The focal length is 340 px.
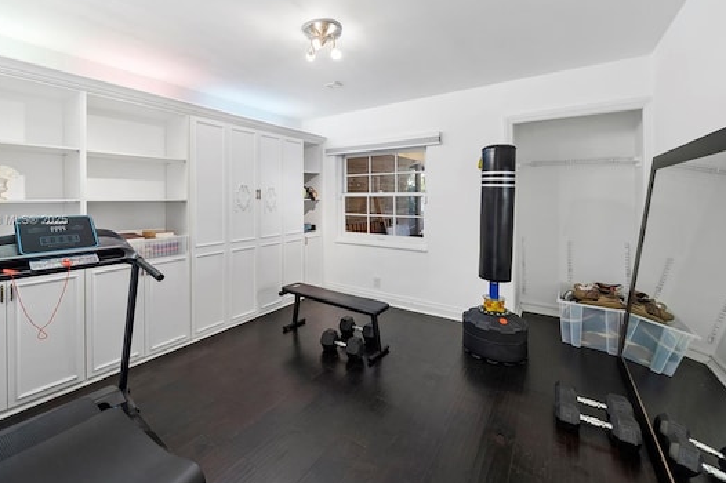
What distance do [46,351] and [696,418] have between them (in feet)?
12.6

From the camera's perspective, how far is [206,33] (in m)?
2.33

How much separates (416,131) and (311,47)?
2.03 m

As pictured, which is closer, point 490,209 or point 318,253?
point 490,209

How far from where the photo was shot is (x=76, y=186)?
2460 millimetres

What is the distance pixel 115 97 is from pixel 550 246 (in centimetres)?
468

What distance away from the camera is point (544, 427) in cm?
230

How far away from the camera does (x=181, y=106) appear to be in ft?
9.69

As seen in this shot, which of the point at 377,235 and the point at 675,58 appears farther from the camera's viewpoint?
the point at 377,235

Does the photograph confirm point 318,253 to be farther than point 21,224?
Yes

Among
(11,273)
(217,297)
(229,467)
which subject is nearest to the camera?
(11,273)

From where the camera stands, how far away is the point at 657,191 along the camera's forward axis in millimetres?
2623

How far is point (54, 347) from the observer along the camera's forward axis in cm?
228

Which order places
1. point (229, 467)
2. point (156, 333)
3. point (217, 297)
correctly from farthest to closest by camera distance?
1. point (217, 297)
2. point (156, 333)
3. point (229, 467)

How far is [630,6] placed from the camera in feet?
7.51

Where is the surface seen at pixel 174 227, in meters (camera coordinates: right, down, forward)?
(-1.96, -0.16, 3.31)

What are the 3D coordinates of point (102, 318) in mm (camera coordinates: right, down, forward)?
(-2075, 603, 2537)

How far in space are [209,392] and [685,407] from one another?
9.27 ft

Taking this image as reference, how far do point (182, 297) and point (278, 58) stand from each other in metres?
2.37

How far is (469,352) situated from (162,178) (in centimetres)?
350

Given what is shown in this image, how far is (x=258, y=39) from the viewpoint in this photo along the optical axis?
2.45 m

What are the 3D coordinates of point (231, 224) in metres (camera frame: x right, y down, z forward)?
(-1.45, -0.20, 3.54)

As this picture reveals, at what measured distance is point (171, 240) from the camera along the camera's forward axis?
301 centimetres
